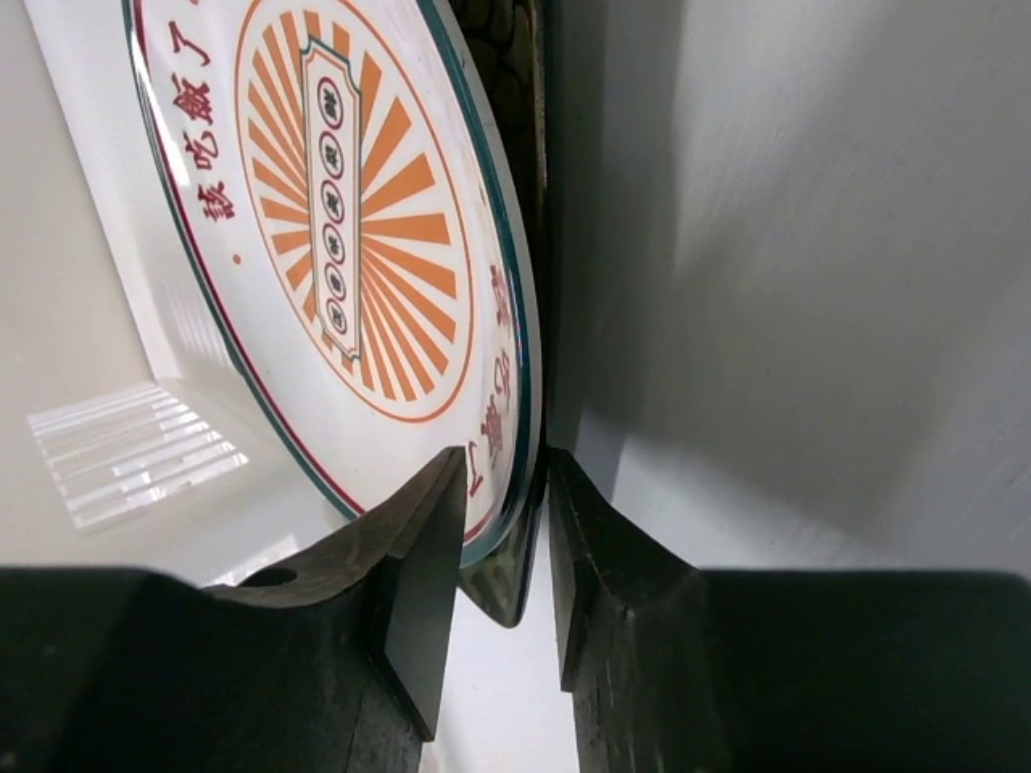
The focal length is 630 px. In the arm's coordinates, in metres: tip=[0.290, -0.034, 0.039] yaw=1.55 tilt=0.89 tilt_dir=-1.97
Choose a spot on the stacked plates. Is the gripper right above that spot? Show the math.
Stacked plates: pixel (427, 242)
Spot straight below the gripper: (504, 463)
Gap right in the image ≈ -0.041 m
Gap up in the image ≈ 0.040 m
Image right, in the arm's axes = (cos(yaw), sin(yaw)) = (cos(1.55), sin(1.55)) = (0.021, 1.000)
Image up, in the arm's axes = (-sin(yaw), cos(yaw)) = (-1.000, 0.021)
Move = gap right × image right + gap up × image up = -0.041 × (0.021, 1.000) + 0.040 × (-1.000, 0.021) = (-0.041, -0.040) m
New position = tip + move = (0.290, -0.034) + (-0.041, -0.040) = (0.249, -0.074) m
Length of the move = √((-0.041)² + (-0.040)²) = 0.057 m
Lined up (within 0.02 m)? 0.057 ≥ 0.02, so no
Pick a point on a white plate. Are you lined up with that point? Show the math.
White plate: pixel (339, 210)
Spot straight below the gripper: (504, 463)
Gap right in the image ≈ -0.085 m
Gap up in the image ≈ 0.038 m
Image right, in the arm's axes = (cos(yaw), sin(yaw)) = (cos(1.55), sin(1.55)) = (0.021, 1.000)
Image up, in the arm's axes = (-sin(yaw), cos(yaw)) = (-1.000, 0.021)
Move = gap right × image right + gap up × image up = -0.085 × (0.021, 1.000) + 0.038 × (-1.000, 0.021) = (-0.040, -0.084) m
New position = tip + move = (0.290, -0.034) + (-0.040, -0.084) = (0.250, -0.118) m
Length of the move = √((-0.040)² + (-0.084)²) = 0.093 m
Lined up (within 0.02 m)? 0.093 ≥ 0.02, so no
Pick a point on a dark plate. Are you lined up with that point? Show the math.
Dark plate: pixel (527, 532)
Spot straight below the gripper: (504, 463)
Gap right in the image ≈ 0.005 m
Gap up in the image ≈ -0.020 m
Image right, in the arm's axes = (cos(yaw), sin(yaw)) = (cos(1.55), sin(1.55)) = (0.021, 1.000)
Image up, in the arm's axes = (-sin(yaw), cos(yaw)) = (-1.000, 0.021)
Move = gap right × image right + gap up × image up = 0.005 × (0.021, 1.000) + (-0.020) × (-1.000, 0.021) = (0.020, 0.005) m
New position = tip + move = (0.290, -0.034) + (0.020, 0.005) = (0.310, -0.029) m
Length of the move = √(0.020² + 0.005²) = 0.021 m
Lined up (within 0.02 m)? 0.021 ≥ 0.02, so no
